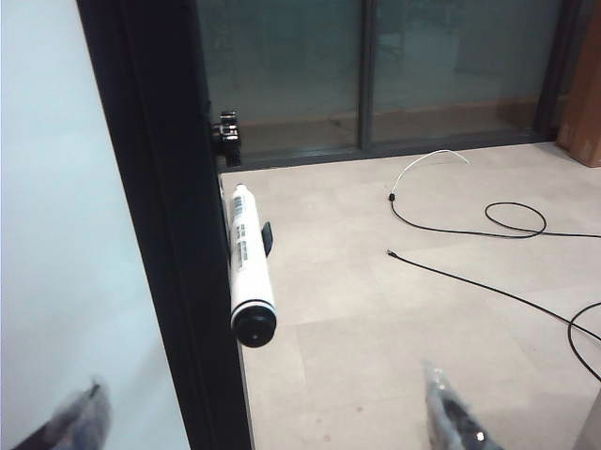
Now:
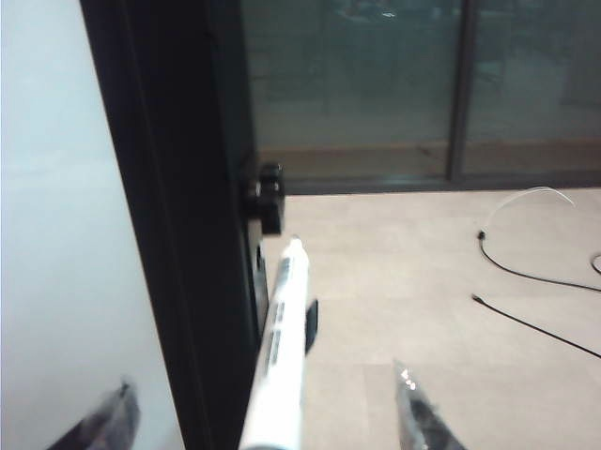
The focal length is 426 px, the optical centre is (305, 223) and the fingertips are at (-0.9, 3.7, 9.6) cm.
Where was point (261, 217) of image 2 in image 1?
[225, 153]
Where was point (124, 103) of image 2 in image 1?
[114, 62]
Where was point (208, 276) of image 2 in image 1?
[188, 198]
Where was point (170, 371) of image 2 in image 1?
[154, 292]
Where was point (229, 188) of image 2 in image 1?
[203, 125]
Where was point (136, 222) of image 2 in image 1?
[121, 161]
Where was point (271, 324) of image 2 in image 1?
[236, 239]
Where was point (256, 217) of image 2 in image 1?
[221, 153]
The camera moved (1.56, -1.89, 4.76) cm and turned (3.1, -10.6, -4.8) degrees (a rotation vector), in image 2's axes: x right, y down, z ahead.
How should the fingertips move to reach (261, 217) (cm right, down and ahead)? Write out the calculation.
Match in image 1: (225, 153)
Lens distortion: small
Without the rotation = (225, 153) rotated by (-3.1, 10.6, 4.8) degrees = (310, 174)
Shift in x = 310 - 261 = 49 px
Pixels from centre = 310 - 305 = 5 px
Depth = (focal length * move right - pixels from centre * move ahead) / shift = (426 * 1.56 - 5 * 4.76) / 49 = (664.56 - 23.8) / 49 = 640.76 / 49 = 13.1 cm
Right of the camera = (x - centre x) * depth / focal length = (261 - 305) * 13.1 / 426 = -1.4 cm
Down from the camera = (y - centre y) * depth / focal length = (217 - 223) * 13.1 / 426 = -0.2 cm
From the fingertips = (right, down, depth) - fingertips = (-1.4, -0.2, 13.1) - (-0.9, 3.7, 9.6) = (-0.5, -3.9, 3.5) cm
Between the fingers? no
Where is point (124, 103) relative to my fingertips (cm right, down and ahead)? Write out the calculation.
Match in image 1: (114, 62)
Lens distortion: small
Without the rotation = (114, 62) rotated by (-3.1, 10.6, 4.8) degrees = (217, 85)
Shift in x = 217 - 124 = 93 px
Pixels from centre = 217 - 305 = -88 px
Depth = (focal length * move right - pixels from centre * move ahead) / shift = (426 * 1.56 - (-88) * 4.76) / 93 = (664.56 - (-418.88)) / 93 = 1083.44 / 93 = 11.6 cm
Right of the camera = (x - centre x) * depth / focal length = (124 - 305) * 11.6 / 426 = -4.9 cm
Down from the camera = (y - centre y) * depth / focal length = (103 - 223) * 11.6 / 426 = -3.3 cm
From the fingertips = (right, down, depth) - fingertips = (-4.9, -3.3, 11.6) - (-0.9, 3.7, 9.6) = (-4.0, -7.0, 2.0) cm
Between the fingers? no
